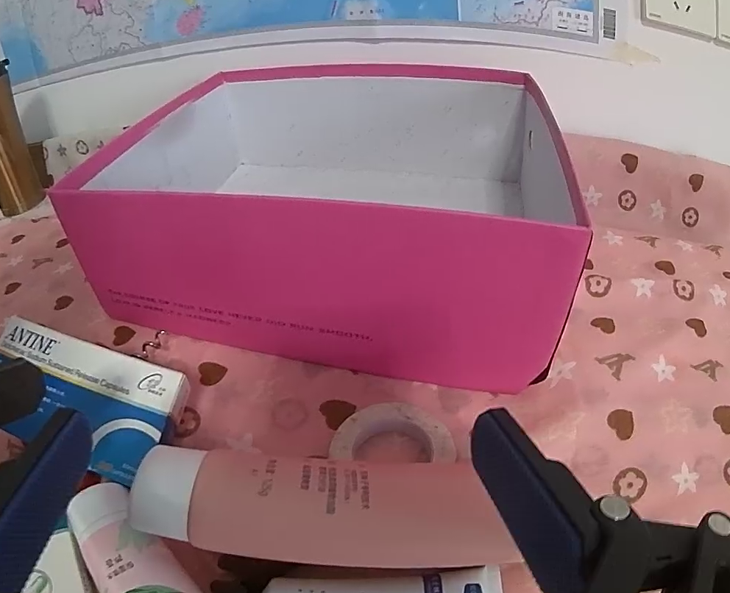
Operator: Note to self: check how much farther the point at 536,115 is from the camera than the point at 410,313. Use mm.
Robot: Close to 93 millimetres.
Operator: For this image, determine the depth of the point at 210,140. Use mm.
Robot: 385 millimetres from the camera.
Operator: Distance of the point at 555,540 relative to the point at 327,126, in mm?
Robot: Looks like 393 millimetres.
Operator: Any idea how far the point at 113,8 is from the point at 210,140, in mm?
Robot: Somewhere around 228 millimetres.
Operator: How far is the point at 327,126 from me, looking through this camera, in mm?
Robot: The camera is 400 millimetres from the point at 327,126.
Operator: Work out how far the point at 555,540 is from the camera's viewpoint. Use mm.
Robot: The point at 555,540 sits about 71 millimetres away.
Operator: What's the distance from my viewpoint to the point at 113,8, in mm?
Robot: Approximately 380 millimetres.
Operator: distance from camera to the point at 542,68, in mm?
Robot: I'd say 352 millimetres.
